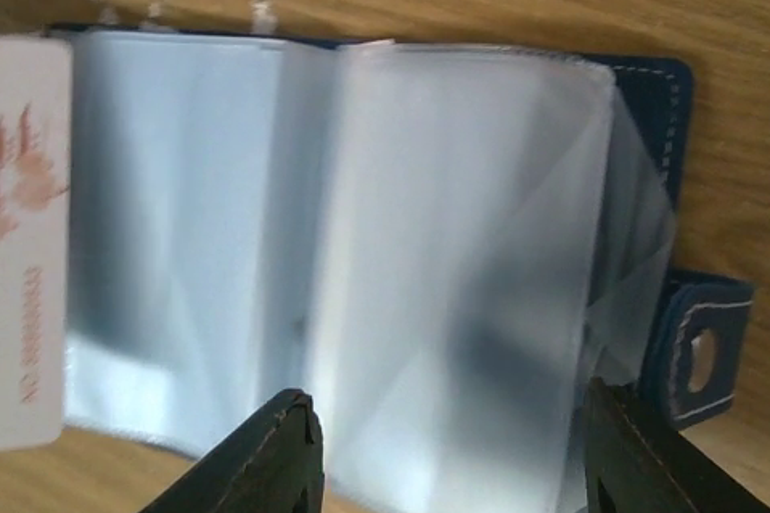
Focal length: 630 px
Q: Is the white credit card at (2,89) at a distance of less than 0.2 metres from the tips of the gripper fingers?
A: yes
